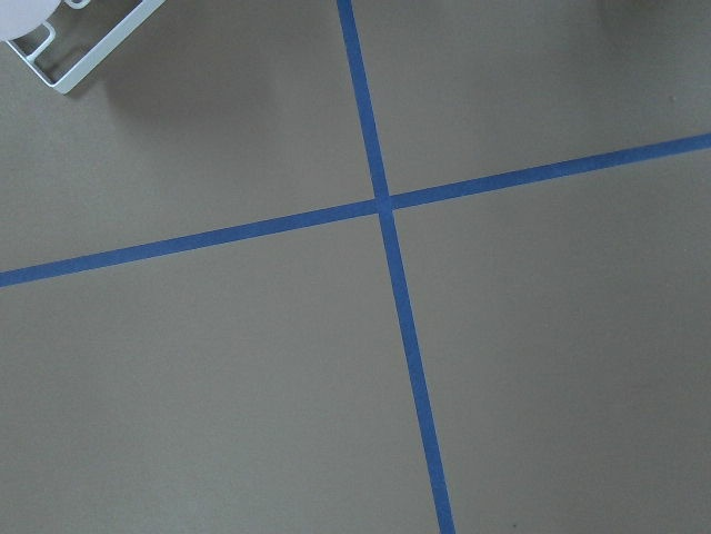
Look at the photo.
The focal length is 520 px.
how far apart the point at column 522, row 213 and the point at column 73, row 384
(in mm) 328 millimetres.
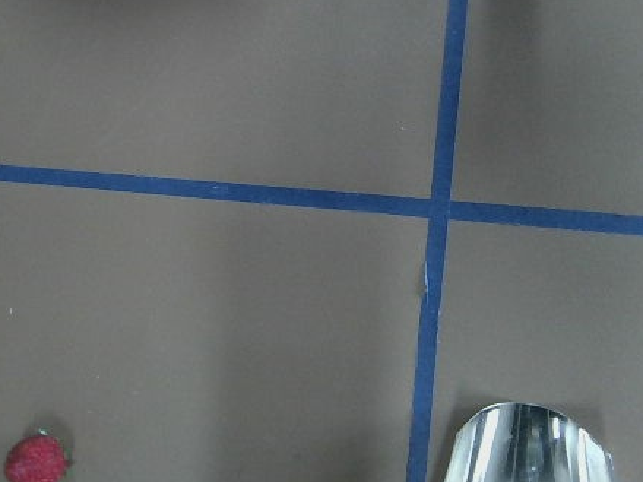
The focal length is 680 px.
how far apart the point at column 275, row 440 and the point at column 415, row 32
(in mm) 230 millimetres.
